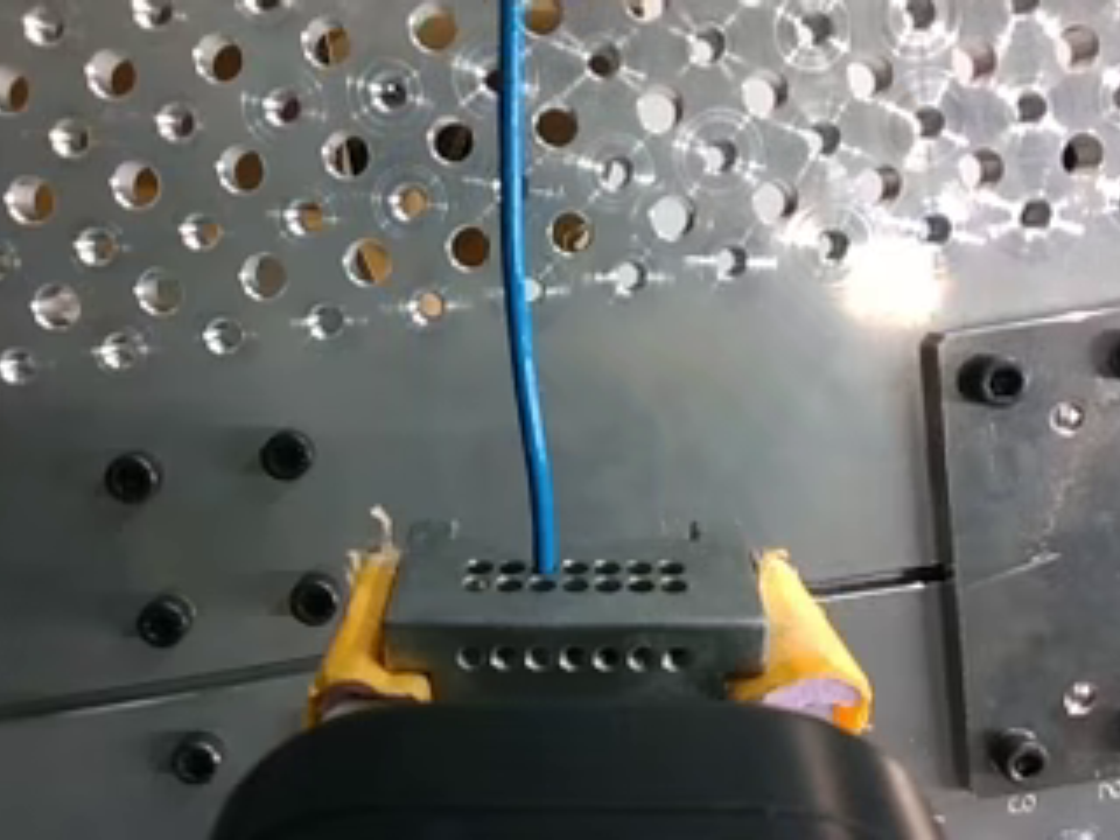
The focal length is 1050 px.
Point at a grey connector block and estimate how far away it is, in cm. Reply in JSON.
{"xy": [575, 614], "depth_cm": 11.0}
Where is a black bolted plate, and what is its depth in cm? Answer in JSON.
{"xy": [1062, 540], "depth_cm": 21.7}
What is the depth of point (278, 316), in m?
0.205
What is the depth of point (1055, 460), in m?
0.214
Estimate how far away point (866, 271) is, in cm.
20.9
